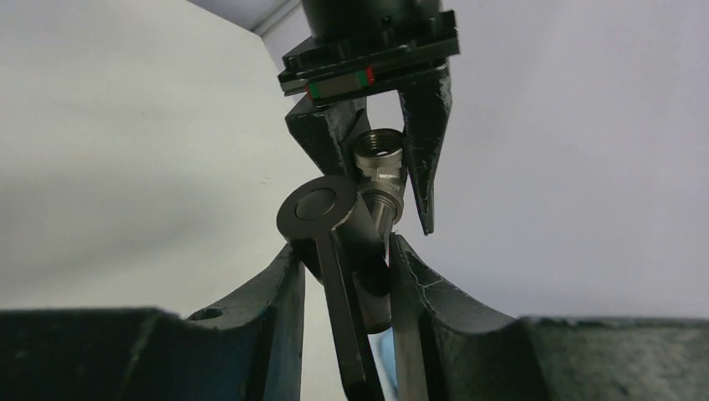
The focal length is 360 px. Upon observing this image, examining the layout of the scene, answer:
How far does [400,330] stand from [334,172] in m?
0.095

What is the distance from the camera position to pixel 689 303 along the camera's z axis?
605 mm

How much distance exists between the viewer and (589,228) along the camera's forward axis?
2.101ft

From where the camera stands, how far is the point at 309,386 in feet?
1.335

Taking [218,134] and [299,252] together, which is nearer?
[299,252]

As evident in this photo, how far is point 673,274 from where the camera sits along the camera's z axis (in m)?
0.607

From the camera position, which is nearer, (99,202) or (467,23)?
(99,202)

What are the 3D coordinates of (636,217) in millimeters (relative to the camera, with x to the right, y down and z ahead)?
(487, 27, 614)

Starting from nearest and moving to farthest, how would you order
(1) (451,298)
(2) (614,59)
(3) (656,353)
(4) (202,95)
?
1. (3) (656,353)
2. (1) (451,298)
3. (4) (202,95)
4. (2) (614,59)

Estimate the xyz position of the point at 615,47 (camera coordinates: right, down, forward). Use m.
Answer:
(0.434, -0.256, 0.591)

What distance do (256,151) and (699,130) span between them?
0.696m

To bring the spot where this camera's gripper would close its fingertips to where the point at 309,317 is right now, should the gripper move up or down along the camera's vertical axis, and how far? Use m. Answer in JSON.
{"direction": "down", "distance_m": 0.132}

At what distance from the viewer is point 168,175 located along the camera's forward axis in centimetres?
37.9

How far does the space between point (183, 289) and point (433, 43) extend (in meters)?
0.302

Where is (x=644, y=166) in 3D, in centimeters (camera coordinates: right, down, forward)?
(48.9, -5.9, 60.0)

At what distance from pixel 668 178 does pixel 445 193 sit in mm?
361

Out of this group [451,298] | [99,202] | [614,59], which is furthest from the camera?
[614,59]

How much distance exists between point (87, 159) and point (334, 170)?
10.10 inches

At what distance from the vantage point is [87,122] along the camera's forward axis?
0.326m

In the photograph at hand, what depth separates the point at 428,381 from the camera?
0.067m

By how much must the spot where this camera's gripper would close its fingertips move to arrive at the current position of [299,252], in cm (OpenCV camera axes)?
(-1.5, -0.1, -3.7)

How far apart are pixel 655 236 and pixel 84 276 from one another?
79.1 centimetres

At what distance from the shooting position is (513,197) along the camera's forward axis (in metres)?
0.676

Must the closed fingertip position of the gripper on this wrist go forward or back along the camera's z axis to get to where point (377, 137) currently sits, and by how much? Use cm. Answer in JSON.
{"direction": "forward", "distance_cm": 3.0}

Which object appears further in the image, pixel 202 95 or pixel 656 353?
pixel 202 95

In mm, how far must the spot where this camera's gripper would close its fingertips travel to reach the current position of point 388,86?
67

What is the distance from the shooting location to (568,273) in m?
0.662
